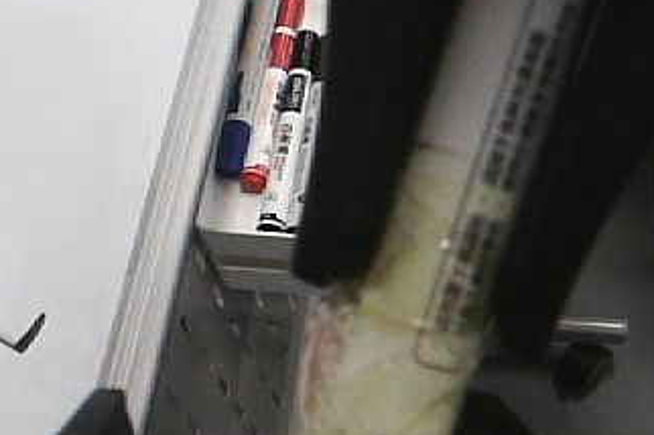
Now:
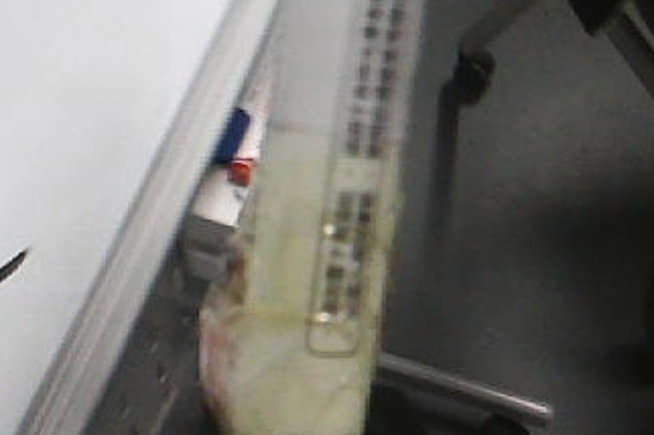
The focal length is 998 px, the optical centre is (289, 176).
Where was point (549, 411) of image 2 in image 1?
[625, 326]
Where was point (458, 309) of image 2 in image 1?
hidden
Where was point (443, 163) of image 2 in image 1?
hidden
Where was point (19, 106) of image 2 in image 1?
[9, 181]
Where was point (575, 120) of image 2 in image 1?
hidden
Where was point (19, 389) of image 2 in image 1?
out of view
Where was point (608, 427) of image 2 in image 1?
out of view
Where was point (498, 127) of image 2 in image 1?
hidden
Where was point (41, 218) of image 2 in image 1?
[53, 279]
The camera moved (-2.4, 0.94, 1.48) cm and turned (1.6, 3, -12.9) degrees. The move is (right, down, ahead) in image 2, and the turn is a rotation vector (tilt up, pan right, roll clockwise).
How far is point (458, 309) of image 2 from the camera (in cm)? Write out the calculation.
Match in image 1: hidden, so can't triangulate
Depth by eye ≈ 134.7 cm
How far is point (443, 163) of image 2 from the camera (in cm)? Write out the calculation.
Match in image 1: hidden, so can't triangulate
Depth by eye ≈ 147.9 cm
